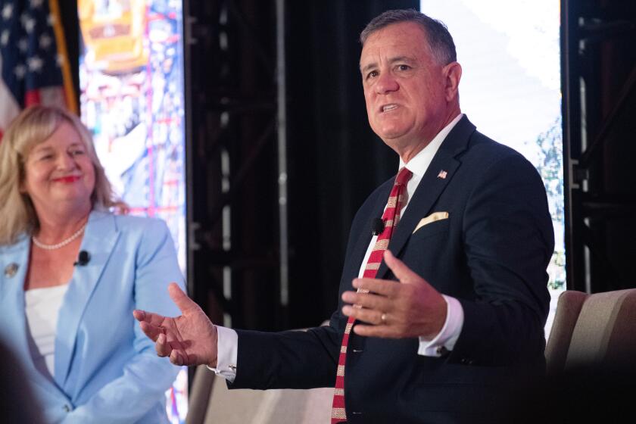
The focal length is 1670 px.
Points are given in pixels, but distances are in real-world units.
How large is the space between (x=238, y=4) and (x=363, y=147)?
142 centimetres

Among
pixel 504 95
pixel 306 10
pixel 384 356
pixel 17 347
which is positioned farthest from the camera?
pixel 306 10

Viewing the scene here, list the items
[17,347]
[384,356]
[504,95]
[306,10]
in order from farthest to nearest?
1. [306,10]
2. [504,95]
3. [17,347]
4. [384,356]

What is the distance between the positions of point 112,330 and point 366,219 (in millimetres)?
1758

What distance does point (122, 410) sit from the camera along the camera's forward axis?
17.3 feet

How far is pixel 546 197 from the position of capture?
3.14m

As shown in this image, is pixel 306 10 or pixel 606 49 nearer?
pixel 606 49

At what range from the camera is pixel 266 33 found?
29.3ft

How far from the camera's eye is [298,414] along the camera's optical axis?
4.73 m

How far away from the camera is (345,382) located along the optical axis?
135 inches

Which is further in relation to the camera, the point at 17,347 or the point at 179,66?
the point at 179,66

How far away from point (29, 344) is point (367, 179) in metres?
2.72

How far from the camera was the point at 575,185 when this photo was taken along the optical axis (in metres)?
6.10

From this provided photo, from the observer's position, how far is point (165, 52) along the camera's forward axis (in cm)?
980

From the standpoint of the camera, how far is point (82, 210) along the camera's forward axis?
6.03m

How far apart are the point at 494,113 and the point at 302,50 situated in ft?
6.61

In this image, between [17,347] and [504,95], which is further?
[504,95]

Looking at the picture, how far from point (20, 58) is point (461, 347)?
8.48 m

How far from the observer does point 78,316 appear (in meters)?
5.51

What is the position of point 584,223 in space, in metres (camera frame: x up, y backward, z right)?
(-0.04, -6.17, 0.98)

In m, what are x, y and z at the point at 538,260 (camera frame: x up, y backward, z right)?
(-0.08, -2.96, 0.39)

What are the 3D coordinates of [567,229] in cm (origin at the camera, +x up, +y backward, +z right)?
(-7, -612, 91)

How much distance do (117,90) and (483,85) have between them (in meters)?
4.15
